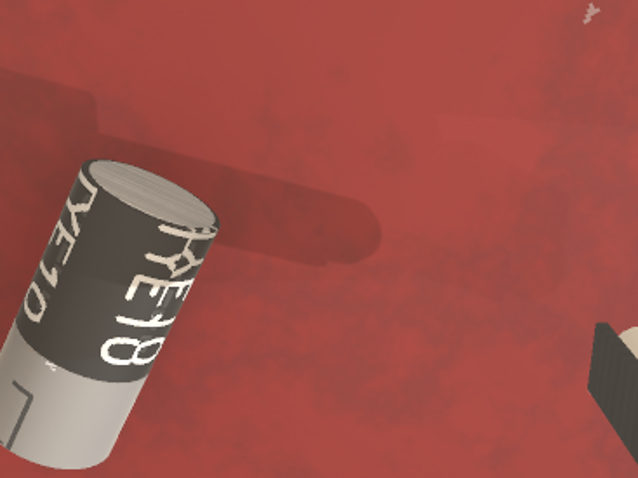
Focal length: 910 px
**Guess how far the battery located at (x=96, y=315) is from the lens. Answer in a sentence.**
The depth is 149 millimetres.

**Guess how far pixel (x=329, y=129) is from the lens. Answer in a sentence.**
The depth is 168 millimetres.

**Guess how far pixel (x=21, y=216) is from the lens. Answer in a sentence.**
The depth is 169 millimetres.

